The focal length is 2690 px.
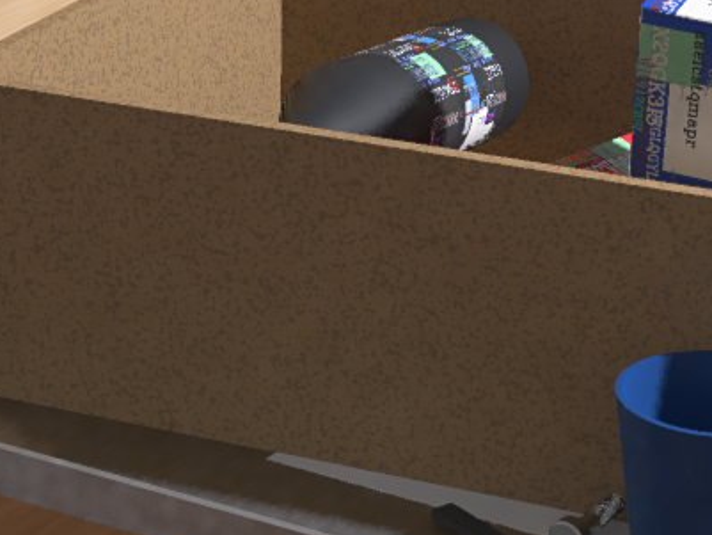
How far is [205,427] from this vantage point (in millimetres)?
1353

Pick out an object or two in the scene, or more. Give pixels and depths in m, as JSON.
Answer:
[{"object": "bottle", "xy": [419, 87], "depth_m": 1.462}, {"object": "plug", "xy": [471, 528], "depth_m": 1.256}, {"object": "bolt", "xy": [581, 528], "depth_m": 1.232}]

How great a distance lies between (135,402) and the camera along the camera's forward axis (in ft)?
4.478

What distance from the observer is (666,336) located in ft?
4.040

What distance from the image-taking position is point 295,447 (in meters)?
1.335

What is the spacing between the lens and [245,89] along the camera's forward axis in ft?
5.486

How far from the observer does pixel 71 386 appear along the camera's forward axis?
1.377 m

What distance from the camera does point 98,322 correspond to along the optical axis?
1.357 m

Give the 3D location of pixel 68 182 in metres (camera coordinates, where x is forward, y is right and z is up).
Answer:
(1.335, -0.142, 0.042)

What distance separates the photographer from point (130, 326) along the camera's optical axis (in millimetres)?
1350
